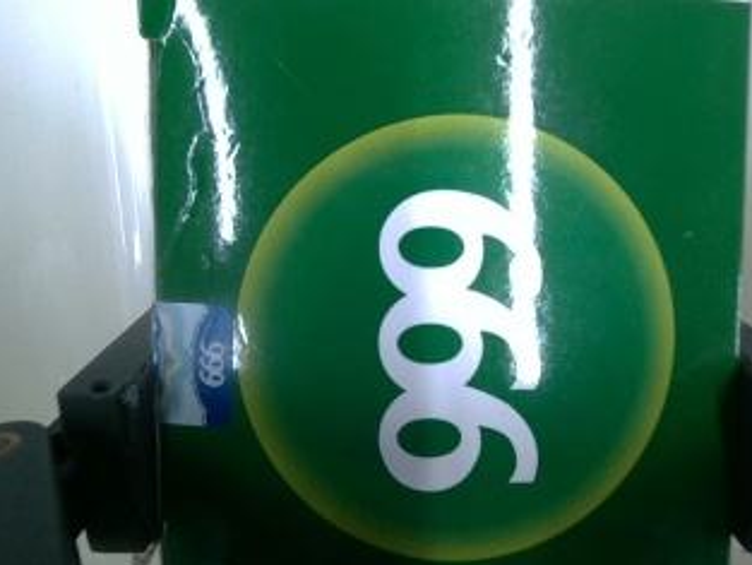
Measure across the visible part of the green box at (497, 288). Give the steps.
Real span ≈ 7.9 cm
Opposite edges: (159, 288), (736, 288)
Span in pixels = 736 − 159 = 577 px
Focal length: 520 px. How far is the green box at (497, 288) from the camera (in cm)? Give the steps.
Distance = focal length × real span ÷ span in pixels = 520 × 7.9 ÷ 577 = 7.1 cm
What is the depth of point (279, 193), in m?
0.069
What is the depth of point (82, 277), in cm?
17.3
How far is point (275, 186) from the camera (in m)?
0.069
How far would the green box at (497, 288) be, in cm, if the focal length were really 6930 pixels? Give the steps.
Distance = focal length × real span ÷ span in pixels = 6930 × 7.9 ÷ 577 = 94.9 cm
